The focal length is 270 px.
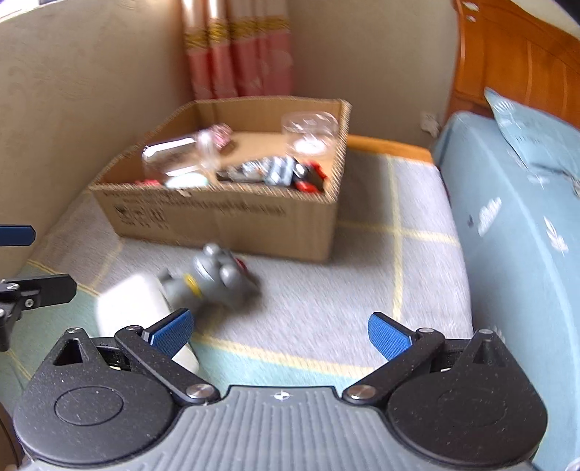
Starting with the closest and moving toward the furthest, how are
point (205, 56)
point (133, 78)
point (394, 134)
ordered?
point (133, 78)
point (205, 56)
point (394, 134)

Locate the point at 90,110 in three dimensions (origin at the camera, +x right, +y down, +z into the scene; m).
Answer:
(-0.352, -0.230, 0.352)

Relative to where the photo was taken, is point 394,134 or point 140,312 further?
point 394,134

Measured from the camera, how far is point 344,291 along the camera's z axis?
0.225 metres

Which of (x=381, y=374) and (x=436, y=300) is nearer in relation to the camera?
(x=381, y=374)

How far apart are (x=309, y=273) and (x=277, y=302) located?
0.040 m

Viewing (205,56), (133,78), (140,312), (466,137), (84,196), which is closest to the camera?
(140,312)

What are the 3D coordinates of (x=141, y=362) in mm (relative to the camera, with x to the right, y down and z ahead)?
(-43, 36, 63)

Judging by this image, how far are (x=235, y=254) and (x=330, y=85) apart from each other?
1.171 metres

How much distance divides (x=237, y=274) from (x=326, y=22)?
1.221 metres

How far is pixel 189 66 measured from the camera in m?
0.612

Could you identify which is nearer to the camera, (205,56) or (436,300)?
(436,300)

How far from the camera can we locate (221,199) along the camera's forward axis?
207 millimetres

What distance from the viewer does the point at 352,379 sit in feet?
0.567

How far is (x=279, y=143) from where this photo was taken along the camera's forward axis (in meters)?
0.388

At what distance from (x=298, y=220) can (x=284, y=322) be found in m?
0.080

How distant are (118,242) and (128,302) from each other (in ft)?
0.439

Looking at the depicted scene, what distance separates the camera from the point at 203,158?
0.299 metres

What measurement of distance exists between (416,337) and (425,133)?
1385 millimetres

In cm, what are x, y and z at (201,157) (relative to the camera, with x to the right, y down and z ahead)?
(-10.3, -9.3, 30.0)

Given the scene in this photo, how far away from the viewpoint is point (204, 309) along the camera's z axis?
0.217 metres

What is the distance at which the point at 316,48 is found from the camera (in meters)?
1.019

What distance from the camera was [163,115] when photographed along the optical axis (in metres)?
0.570
